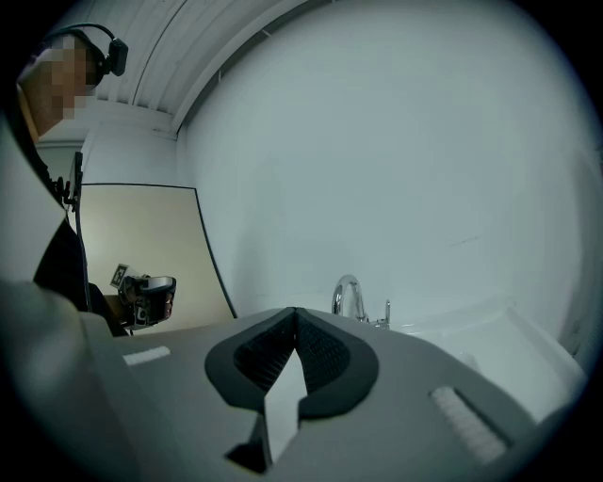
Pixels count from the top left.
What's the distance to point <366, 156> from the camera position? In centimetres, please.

~38.1 cm

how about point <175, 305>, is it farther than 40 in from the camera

no

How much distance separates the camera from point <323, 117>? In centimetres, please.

~43.2 cm

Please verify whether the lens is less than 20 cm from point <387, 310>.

no

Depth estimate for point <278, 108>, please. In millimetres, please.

~528 mm

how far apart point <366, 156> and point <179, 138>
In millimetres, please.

~1982 mm

